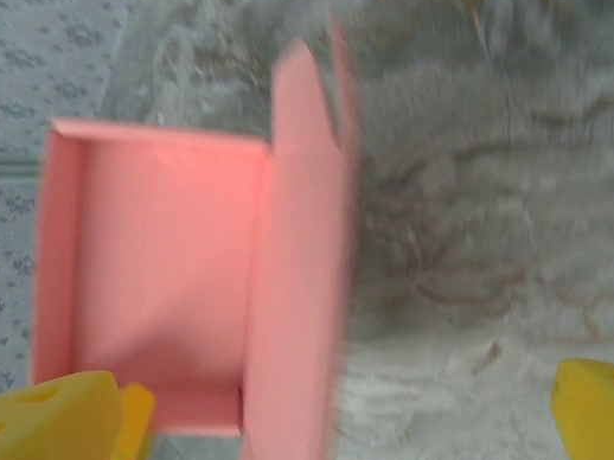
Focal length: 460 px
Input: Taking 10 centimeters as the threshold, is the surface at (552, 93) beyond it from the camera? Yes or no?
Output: yes
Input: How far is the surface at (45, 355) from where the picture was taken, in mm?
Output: ~238 millimeters
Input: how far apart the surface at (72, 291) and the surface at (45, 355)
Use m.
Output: ~0.034 meters
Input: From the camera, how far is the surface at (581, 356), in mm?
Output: ~182 millimeters
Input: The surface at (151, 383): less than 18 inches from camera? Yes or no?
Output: yes
